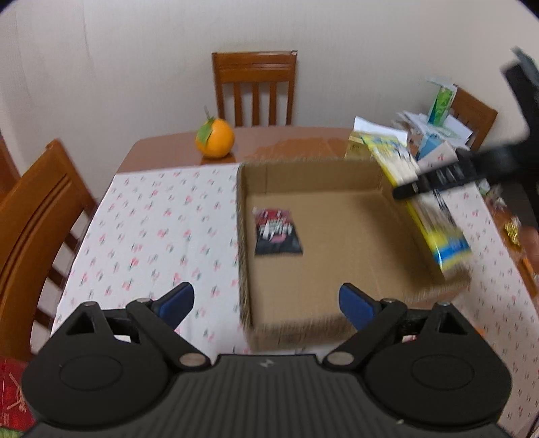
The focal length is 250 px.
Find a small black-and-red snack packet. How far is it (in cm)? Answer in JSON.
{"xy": [277, 232], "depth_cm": 31.3}
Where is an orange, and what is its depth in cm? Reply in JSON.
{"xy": [216, 138], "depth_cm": 45.1}
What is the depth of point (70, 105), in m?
0.942
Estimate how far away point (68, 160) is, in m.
0.358
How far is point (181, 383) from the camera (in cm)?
4.9
